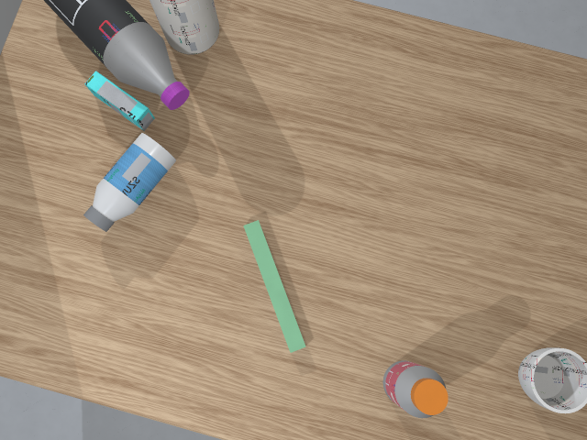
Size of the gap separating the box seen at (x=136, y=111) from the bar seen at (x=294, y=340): 16.3 cm
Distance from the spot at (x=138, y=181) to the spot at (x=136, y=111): 8.3 cm
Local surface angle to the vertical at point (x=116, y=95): 90 deg
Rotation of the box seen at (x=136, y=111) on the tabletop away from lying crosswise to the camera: 36 deg
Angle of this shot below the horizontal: 79 deg
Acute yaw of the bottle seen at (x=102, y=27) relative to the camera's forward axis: 47 deg
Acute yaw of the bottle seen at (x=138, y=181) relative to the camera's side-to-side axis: 53 deg
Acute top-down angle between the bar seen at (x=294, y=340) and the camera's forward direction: 25 deg
